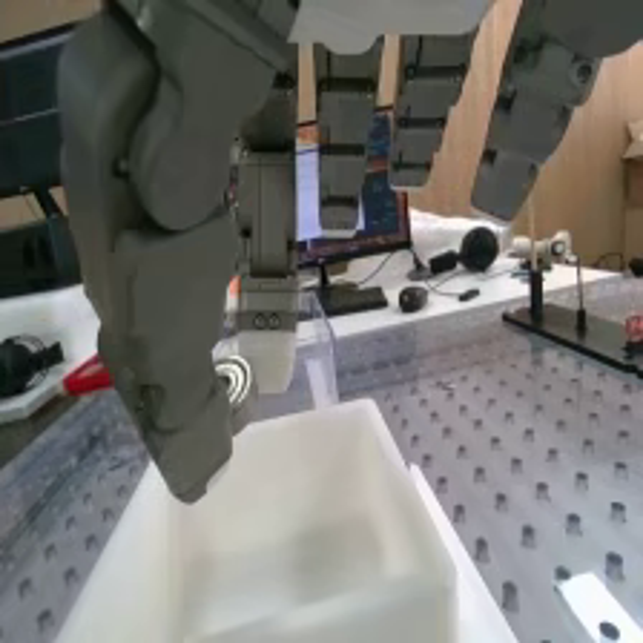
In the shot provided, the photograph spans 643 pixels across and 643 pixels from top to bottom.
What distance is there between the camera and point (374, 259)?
1431 millimetres

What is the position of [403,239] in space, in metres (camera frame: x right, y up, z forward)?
(0.225, 0.176, 1.143)

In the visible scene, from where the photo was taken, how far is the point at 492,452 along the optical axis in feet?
0.848

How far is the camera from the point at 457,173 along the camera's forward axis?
2.716 metres

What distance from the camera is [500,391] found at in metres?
0.332

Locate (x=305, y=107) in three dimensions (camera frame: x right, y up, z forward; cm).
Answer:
(-14.0, 111.9, 274.0)

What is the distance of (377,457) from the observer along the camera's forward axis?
0.174 metres

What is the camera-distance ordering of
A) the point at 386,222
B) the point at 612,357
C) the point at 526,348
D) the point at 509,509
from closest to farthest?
the point at 509,509 → the point at 612,357 → the point at 526,348 → the point at 386,222

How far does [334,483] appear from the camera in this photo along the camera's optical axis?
0.203 meters

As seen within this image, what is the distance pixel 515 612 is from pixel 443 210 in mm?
2751

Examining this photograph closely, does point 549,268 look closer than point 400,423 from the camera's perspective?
No

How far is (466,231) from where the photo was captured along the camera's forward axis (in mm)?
1249

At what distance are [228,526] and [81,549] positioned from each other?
0.350 ft

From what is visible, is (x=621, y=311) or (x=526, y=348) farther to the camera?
(x=621, y=311)

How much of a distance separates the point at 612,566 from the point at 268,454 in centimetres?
16.1

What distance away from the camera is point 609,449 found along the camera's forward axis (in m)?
0.241

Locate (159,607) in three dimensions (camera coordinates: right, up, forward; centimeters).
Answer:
(-6.7, -8.7, 15.7)

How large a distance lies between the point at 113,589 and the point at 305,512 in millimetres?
98

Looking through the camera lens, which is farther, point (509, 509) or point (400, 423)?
point (400, 423)

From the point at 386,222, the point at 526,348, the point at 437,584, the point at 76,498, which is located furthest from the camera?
the point at 386,222

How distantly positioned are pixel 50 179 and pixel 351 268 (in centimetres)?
94.9

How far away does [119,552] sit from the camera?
13.8cm

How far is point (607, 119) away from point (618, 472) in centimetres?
348.3
